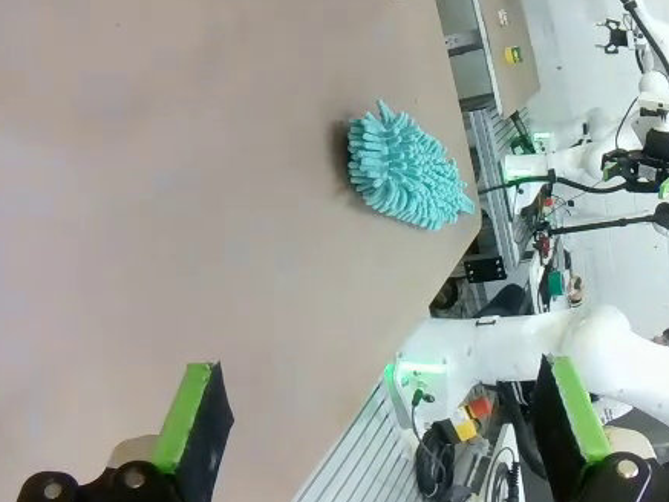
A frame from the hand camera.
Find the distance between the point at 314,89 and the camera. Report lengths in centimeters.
The camera is 52.9 cm from the point at 314,89.

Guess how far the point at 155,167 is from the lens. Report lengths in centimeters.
Its depth is about 34.8 cm.

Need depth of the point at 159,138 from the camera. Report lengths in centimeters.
About 35.3 cm.

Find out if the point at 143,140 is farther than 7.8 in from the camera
Yep

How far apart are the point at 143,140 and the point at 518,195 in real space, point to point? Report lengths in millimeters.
1854 mm or so.

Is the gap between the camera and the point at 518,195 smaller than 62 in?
Nope

